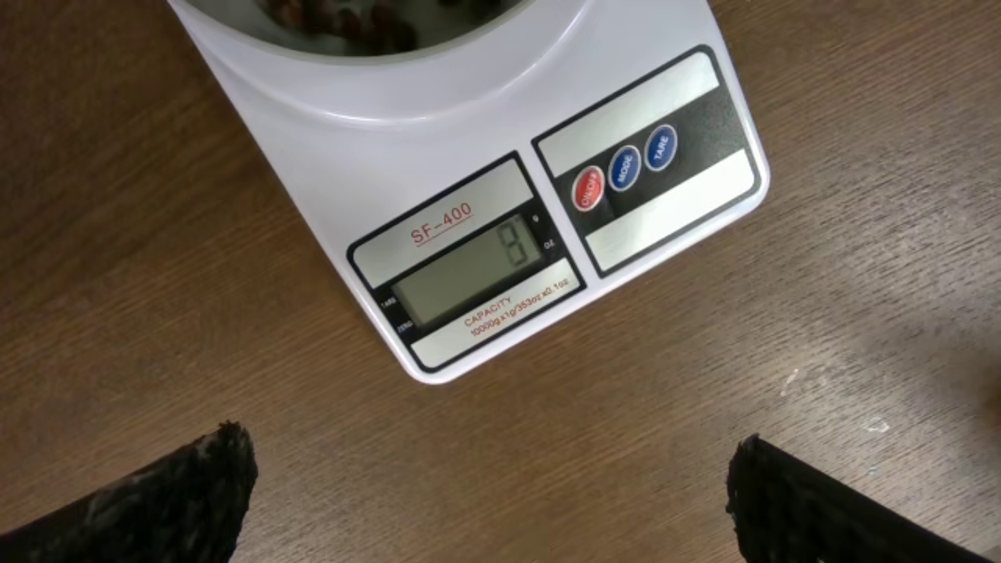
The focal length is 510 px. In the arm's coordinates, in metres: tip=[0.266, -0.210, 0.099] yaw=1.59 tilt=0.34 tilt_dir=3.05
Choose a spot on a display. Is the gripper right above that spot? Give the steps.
Display: at (502, 251)
Going straight down, the gripper lands at: (489, 344)
Error right in the image: about 0.005 m
Error up in the image: about 0.034 m
Image right, in the arm's axes = (cos(yaw), sin(yaw)) = (cos(1.59), sin(1.59)) = (-0.019, 1.000)
Image up, in the arm's axes = (-sin(yaw), cos(yaw)) = (-1.000, -0.019)
Move = error right * image right + error up * image up = 0.005 * (-0.019, 1.000) + 0.034 * (-1.000, -0.019) = (-0.034, 0.004) m
Target = tip + move = (0.266, -0.210) + (-0.034, 0.004) = (0.232, -0.206) m
Length of the move = sqrt((-0.034)^2 + 0.004^2) = 0.034 m
Lined up (within 0.02 m)? 0.034 >= 0.02, so no
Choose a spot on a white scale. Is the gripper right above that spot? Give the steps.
White scale: at (509, 163)
Going straight down, the gripper lands at: (489, 344)
Error right in the image: about 0.006 m
Error up in the image: about 0.064 m
Image right, in the arm's axes = (cos(yaw), sin(yaw)) = (cos(1.59), sin(1.59)) = (-0.019, 1.000)
Image up, in the arm's axes = (-sin(yaw), cos(yaw)) = (-1.000, -0.019)
Move = error right * image right + error up * image up = 0.006 * (-0.019, 1.000) + 0.064 * (-1.000, -0.019) = (-0.064, 0.005) m
Target = tip + move = (0.266, -0.210) + (-0.064, 0.005) = (0.202, -0.205) m
Length of the move = sqrt((-0.064)^2 + 0.005^2) = 0.064 m
Lined up (within 0.02 m)? 0.064 >= 0.02, so no
